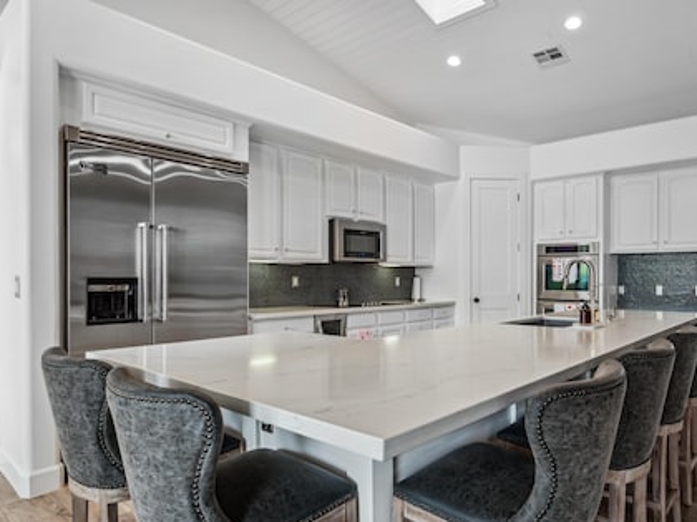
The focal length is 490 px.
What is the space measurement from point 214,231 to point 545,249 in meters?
3.83

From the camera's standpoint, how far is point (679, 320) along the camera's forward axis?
3133mm

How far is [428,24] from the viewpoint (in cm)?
440

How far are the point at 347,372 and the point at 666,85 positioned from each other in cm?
470

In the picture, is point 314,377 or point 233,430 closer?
point 314,377

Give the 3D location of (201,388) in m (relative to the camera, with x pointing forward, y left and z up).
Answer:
(1.30, 0.38, -0.33)

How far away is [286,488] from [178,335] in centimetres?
234

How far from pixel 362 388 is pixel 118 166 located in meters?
2.50

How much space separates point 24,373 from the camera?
9.15 feet

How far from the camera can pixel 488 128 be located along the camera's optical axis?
589 centimetres

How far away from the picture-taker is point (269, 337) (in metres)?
2.39

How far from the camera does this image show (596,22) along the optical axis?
3.94 metres

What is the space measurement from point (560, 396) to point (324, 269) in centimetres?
435

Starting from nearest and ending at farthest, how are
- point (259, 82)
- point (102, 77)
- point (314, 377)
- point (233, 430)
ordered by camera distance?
1. point (314, 377)
2. point (233, 430)
3. point (102, 77)
4. point (259, 82)

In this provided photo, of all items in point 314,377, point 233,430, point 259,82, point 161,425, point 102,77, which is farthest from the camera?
point 259,82

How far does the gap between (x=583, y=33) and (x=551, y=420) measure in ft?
13.6

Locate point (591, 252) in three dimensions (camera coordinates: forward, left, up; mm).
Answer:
(5255, -2693, 91)

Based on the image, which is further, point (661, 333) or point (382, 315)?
point (382, 315)

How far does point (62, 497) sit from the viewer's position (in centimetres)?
269

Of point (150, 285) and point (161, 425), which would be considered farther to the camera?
point (150, 285)

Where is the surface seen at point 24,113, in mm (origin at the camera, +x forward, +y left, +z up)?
(2773, 1700, 776)

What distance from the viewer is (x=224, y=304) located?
3.62 meters

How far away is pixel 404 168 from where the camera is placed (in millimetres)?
5302
